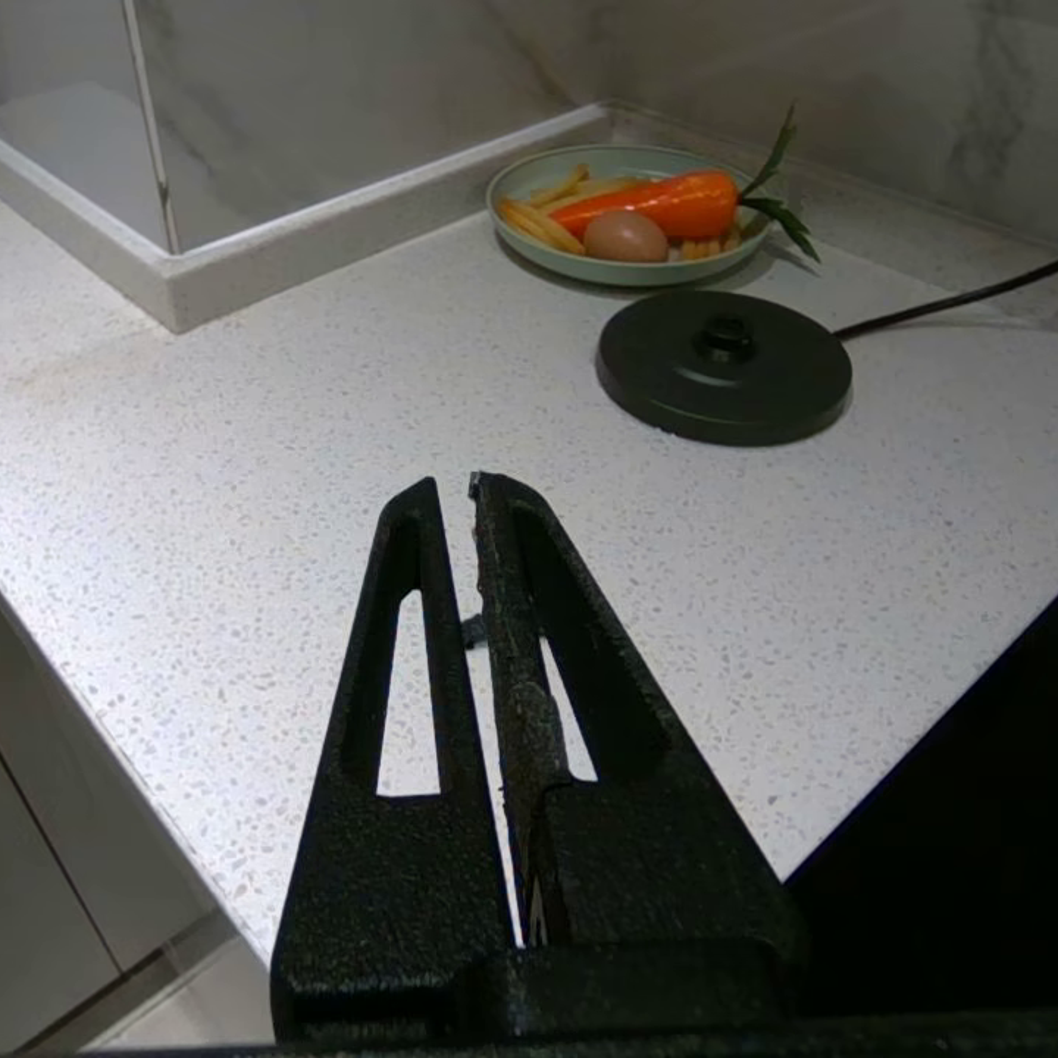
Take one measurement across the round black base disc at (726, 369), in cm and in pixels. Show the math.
True size ≈ 14.0 cm
Endpoints: (595, 355), (851, 383)
Size in the image = √((851 - 595)² + (383 - 355)²) = 258 px
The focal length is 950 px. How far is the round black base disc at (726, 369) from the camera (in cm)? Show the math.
Depth = focal length · true size / size in the image = 950 · 14.0 / 258 = 51.6 cm
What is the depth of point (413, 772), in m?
0.365
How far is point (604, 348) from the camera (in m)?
0.557
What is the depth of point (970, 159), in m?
0.589
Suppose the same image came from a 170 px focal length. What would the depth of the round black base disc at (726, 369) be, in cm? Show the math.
Depth = focal length · true size / size in the image = 170 · 14.0 / 258 = 9.2 cm
